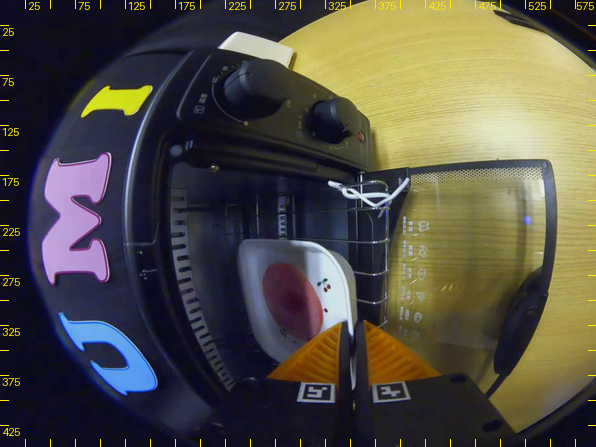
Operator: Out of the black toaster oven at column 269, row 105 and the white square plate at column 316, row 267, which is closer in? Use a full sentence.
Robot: Of the black toaster oven at column 269, row 105 and the white square plate at column 316, row 267, the shallower in depth is the black toaster oven.
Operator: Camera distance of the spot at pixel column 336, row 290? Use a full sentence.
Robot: From the look of it, the spot at pixel column 336, row 290 is 14.9 cm from the camera.
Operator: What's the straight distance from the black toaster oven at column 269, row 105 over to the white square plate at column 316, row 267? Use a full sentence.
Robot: Measured point to point, the black toaster oven at column 269, row 105 and the white square plate at column 316, row 267 are 12.8 cm apart.
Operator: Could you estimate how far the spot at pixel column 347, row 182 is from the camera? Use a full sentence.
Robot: Seen from the camera, the spot at pixel column 347, row 182 lies at a depth of 16.8 cm.
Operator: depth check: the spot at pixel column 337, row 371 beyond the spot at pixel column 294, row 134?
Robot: No.
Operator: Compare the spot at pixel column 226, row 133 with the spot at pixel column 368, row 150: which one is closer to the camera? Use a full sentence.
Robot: Of the spot at pixel column 226, row 133 and the spot at pixel column 368, row 150, the lower depth value goes to the spot at pixel column 226, row 133.
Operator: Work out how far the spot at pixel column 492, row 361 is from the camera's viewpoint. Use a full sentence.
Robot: The estimated depth of the spot at pixel column 492, row 361 from the camera is 10.9 cm.
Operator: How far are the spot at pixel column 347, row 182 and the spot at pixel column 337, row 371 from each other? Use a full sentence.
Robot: The 3D distance between the spot at pixel column 347, row 182 and the spot at pixel column 337, row 371 comes to 14.8 cm.
